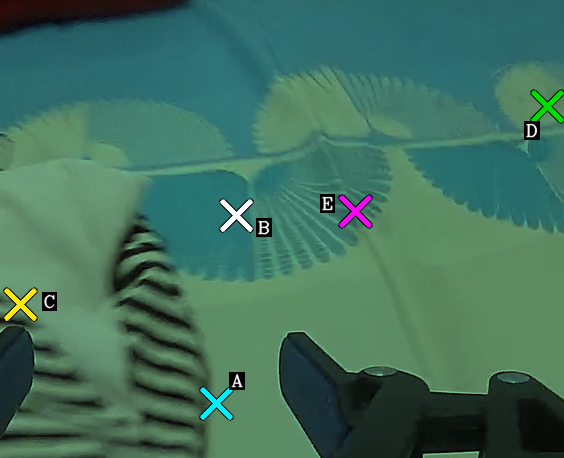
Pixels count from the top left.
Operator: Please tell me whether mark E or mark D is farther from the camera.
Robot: mark D
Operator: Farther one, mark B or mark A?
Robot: mark B
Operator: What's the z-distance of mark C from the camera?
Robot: about 13in
